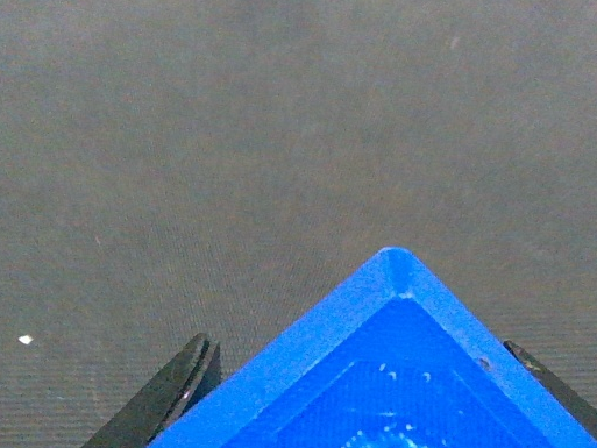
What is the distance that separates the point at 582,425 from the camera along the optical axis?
0.209 feet

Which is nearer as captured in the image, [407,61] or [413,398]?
[413,398]

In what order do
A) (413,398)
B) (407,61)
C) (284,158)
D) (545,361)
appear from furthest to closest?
(407,61) → (284,158) → (545,361) → (413,398)

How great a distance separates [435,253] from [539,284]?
0.05 metres

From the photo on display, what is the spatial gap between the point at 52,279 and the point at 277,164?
12.1 cm

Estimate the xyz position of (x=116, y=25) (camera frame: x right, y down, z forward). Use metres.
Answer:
(-0.129, -0.142, 0.340)

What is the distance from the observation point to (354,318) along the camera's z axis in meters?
0.07

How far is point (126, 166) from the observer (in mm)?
258

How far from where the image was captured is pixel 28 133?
11.00 inches

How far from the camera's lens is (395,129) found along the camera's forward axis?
0.864 ft

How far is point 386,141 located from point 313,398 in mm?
214

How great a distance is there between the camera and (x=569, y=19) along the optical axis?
321mm

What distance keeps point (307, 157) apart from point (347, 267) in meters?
0.07

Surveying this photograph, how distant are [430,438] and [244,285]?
0.510 ft

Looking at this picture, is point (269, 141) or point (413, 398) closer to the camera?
point (413, 398)

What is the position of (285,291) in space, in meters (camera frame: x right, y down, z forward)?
(-0.006, 0.030, 0.208)

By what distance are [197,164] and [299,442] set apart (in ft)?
0.69

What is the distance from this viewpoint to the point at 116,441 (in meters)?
0.07

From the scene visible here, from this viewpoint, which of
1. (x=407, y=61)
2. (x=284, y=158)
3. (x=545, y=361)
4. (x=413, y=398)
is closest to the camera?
(x=413, y=398)

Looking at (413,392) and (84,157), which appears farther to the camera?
(84,157)

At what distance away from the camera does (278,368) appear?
2.56 inches

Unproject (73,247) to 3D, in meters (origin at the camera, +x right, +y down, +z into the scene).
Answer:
(-0.108, 0.011, 0.229)

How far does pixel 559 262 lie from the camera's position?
208 millimetres
